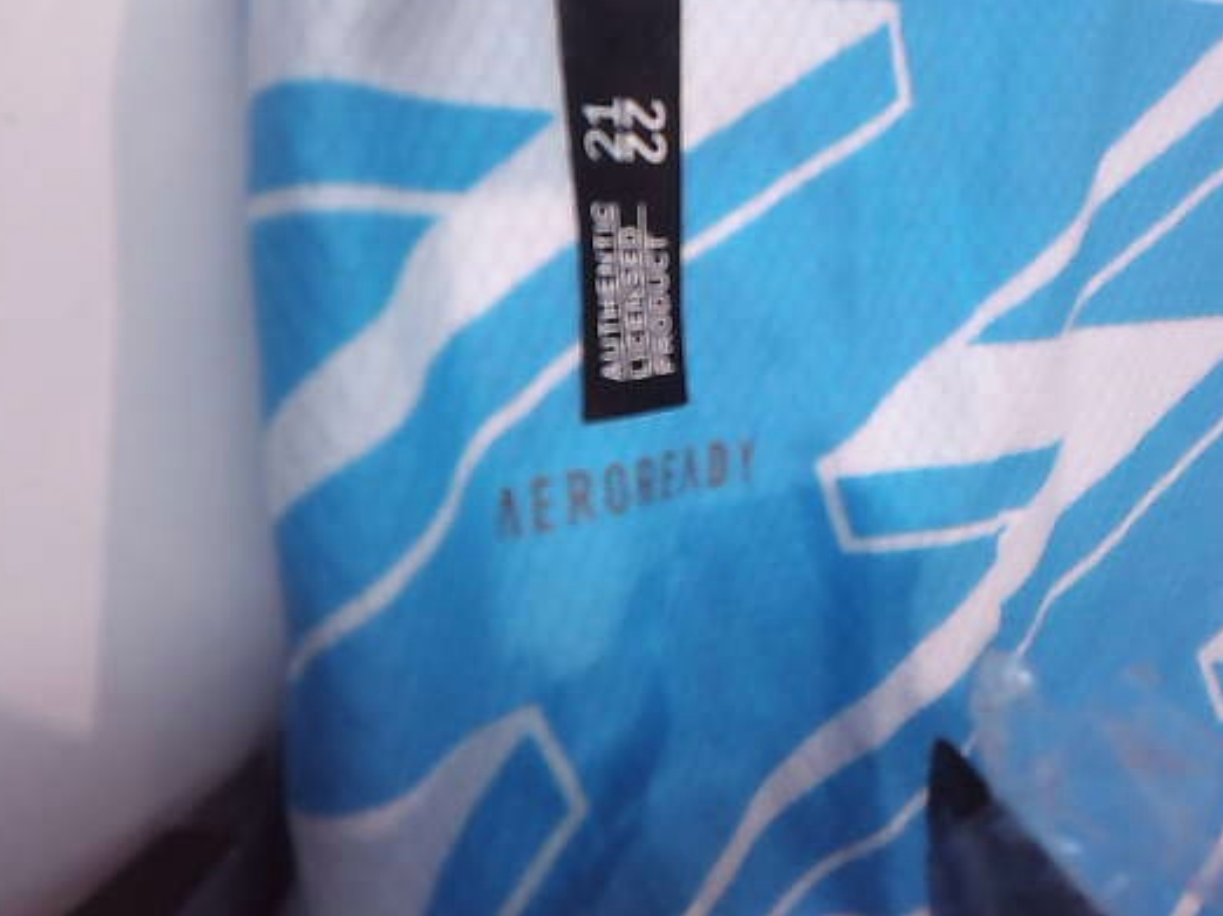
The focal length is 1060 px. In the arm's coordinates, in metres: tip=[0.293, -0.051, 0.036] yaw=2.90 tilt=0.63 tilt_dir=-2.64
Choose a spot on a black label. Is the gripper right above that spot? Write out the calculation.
Black label: at (619, 148)
Where the gripper would land: (542, 724)
Gap right in the image ≈ 0.007 m
Gap up in the image ≈ 0.057 m
Image right, in the arm's axes = (cos(yaw), sin(yaw)) = (cos(2.90), sin(2.90)) = (-0.971, 0.239)
Image up, in the arm's axes = (-sin(yaw), cos(yaw)) = (-0.239, -0.971)
Move = gap right × image right + gap up × image up = 0.007 × (-0.971, 0.239) + 0.057 × (-0.239, -0.971) = (-0.020, -0.054) m
New position = tip + move = (0.293, -0.051) + (-0.020, -0.054) = (0.273, -0.105) m
Length of the move = √((-0.020)² + (-0.054)²) = 0.058 m
Lined up (within 0.02 m)? 0.058 ≥ 0.02, so no
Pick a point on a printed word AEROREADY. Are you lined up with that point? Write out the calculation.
Printed word AEROREADY: at (629, 490)
Where the gripper would land: (542, 724)
Gap right in the image ≈ 0.010 m
Gap up in the image ≈ 0.023 m
Image right, in the arm's axes = (cos(yaw), sin(yaw)) = (cos(2.90), sin(2.90)) = (-0.971, 0.239)
Image up, in the arm's axes = (-sin(yaw), cos(yaw)) = (-0.239, -0.971)
Move = gap right × image right + gap up × image up = 0.010 × (-0.971, 0.239) + 0.023 × (-0.239, -0.971) = (-0.015, -0.020) m
New position = tip + move = (0.293, -0.051) + (-0.015, -0.020) = (0.278, -0.071) m
Length of the move = √((-0.015)² + (-0.020)²) = 0.025 m
Lined up (within 0.02 m)? 0.025 ≥ 0.02, so no
